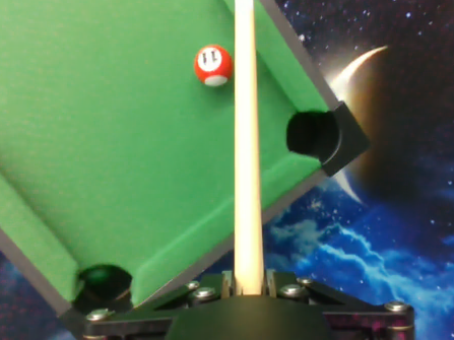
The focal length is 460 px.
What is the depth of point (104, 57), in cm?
29.1
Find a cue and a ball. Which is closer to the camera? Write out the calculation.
Cue: at (248, 222), depth ≈ 16.9 cm
Ball: at (214, 65), depth ≈ 28.2 cm
Comparison: 16.9 < 28.2
Closer to the camera: cue
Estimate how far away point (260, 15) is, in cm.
29.3
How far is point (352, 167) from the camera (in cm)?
39.3
